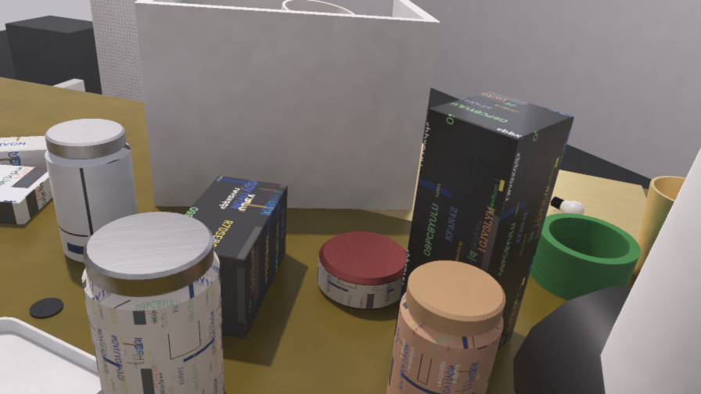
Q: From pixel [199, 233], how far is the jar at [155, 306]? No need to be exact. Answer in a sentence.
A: Going straight from pixel [199, 233] to the jar at [155, 306] covers 51 mm.
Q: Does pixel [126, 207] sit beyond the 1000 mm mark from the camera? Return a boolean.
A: false
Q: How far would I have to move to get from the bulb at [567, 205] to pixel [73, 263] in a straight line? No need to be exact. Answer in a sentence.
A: The straight-line distance between the bulb at [567, 205] and pixel [73, 263] is 547 mm.
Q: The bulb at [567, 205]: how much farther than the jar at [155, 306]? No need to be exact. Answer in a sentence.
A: Subtracting the depth of the jar at [155, 306] from that of the bulb at [567, 205] gives 368 mm.
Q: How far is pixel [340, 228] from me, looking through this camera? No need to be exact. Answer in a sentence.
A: The distance between the camera and pixel [340, 228] comes out to 601 mm.
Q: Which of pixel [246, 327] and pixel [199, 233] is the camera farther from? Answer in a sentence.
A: As for pixel [246, 327] and pixel [199, 233], the farther away is pixel [246, 327].
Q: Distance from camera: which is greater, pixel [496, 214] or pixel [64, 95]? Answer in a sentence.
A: In this photo, of pixel [496, 214] and pixel [64, 95], the more distant one is pixel [64, 95].
